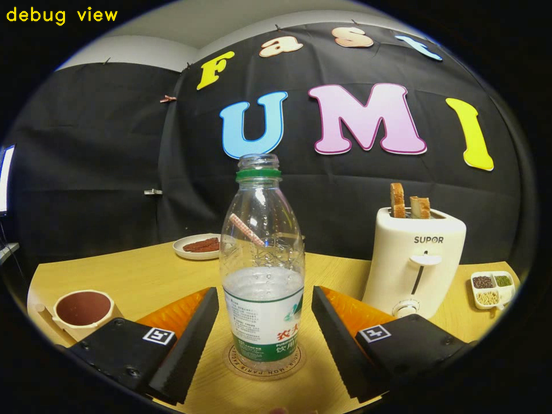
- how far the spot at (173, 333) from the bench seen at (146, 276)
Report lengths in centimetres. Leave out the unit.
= 43.2
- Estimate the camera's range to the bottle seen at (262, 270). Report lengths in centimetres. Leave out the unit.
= 10.8
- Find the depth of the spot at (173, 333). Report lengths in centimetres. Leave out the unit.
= 6.0
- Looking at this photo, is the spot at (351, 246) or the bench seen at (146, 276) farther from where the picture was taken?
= spot at (351, 246)
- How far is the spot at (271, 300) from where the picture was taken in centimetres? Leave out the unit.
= 10.5
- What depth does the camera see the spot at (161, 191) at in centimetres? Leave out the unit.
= 99.1
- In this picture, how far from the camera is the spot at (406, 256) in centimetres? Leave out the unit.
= 16.0
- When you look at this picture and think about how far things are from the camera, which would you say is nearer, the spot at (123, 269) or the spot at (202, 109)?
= spot at (123, 269)
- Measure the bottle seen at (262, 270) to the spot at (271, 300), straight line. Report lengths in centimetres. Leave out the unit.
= 2.4
